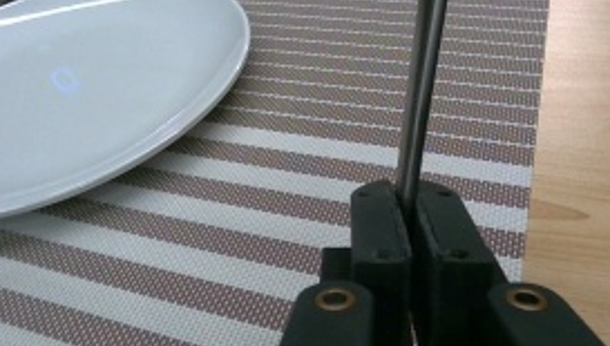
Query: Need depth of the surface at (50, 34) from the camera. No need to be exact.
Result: 323 millimeters
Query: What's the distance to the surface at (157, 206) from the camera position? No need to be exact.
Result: 206 millimeters
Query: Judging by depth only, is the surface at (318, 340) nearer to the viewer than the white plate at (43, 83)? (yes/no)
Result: yes
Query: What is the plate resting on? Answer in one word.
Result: Placemat
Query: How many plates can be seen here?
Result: Just one plate
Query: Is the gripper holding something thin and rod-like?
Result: Yes, a thin, dark metal rod is held between its jaws.
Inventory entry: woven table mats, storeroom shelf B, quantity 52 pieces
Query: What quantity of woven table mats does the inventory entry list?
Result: The entry lists 52 pieces.
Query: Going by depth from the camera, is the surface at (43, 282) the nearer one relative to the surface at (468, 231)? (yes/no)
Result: no
